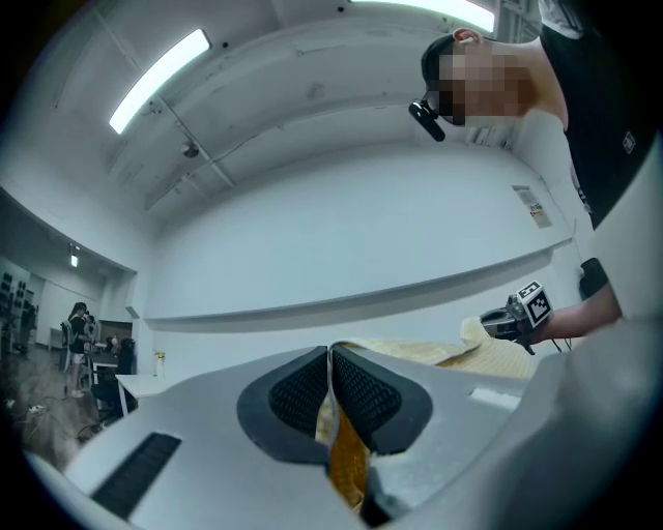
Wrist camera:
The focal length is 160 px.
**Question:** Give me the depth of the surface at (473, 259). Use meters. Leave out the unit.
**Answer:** 0.87

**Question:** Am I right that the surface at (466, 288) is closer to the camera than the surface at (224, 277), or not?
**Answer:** yes

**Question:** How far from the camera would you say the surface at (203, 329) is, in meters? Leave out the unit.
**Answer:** 1.22

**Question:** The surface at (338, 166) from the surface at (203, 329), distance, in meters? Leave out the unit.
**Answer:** 2.10

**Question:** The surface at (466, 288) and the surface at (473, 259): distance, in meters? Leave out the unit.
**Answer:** 0.21

